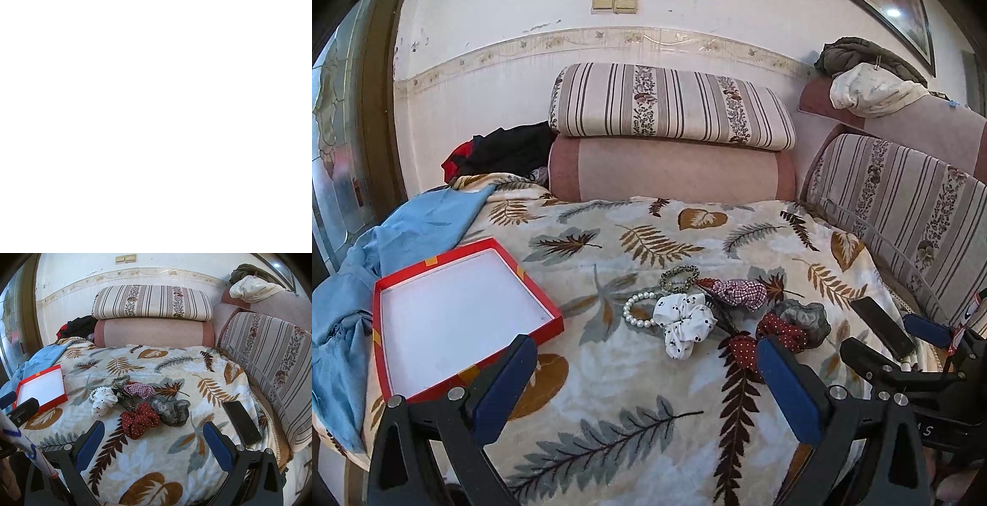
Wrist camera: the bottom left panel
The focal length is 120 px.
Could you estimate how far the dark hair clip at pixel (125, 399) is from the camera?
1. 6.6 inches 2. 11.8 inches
2.
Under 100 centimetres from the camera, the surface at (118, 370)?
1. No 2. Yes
2.
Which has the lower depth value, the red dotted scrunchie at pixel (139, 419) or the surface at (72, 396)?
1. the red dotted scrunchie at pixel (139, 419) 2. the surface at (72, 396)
1.
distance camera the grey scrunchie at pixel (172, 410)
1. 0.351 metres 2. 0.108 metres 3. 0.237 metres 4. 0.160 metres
3.
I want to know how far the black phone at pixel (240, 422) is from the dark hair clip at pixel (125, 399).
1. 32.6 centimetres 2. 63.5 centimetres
1.
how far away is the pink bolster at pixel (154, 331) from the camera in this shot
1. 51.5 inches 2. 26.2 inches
2.
